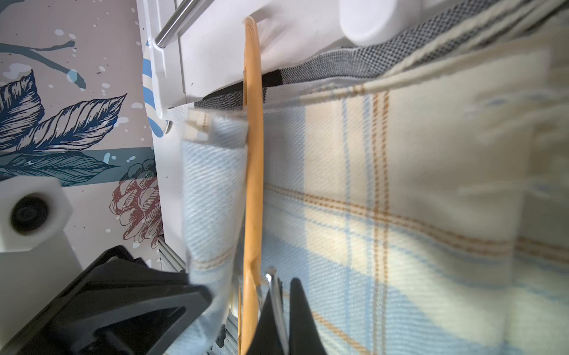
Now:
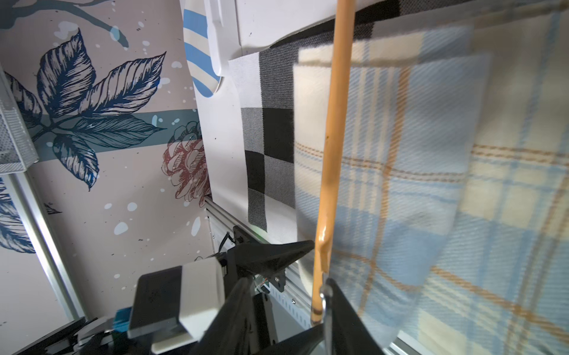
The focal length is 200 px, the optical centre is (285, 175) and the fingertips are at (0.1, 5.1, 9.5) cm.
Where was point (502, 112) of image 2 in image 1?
[333, 171]
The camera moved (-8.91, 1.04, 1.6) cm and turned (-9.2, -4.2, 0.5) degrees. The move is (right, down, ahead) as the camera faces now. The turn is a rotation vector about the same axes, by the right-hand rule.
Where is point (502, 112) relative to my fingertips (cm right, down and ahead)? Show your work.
Same point in image 1: (333, 171)
Lens distortion: small
With the camera's turn undone = (333, 171) rotated by (9.2, 4.2, -0.5) degrees = (350, 138)
Shift in x = 350 - 502 = -152 px
Pixels from centre = 350 - 285 = 65 px
Depth = (focal length · move right - pixels from centre · move ahead) / shift = (200 · (-8.91) - 65 · 1.6) / (-152) = (-1782 - 104) / (-152) = -1886 / (-152) = 12.4 cm
Right of the camera ≈ 13.5 cm
Down from the camera ≈ -3.7 cm
Offset = (right, down, depth) - fingertips = (13.5, -3.7, 12.4) - (0.1, 5.1, 9.5) = (13.4, -8.8, 2.9) cm
If I closed now, would that point be between the fingertips? no
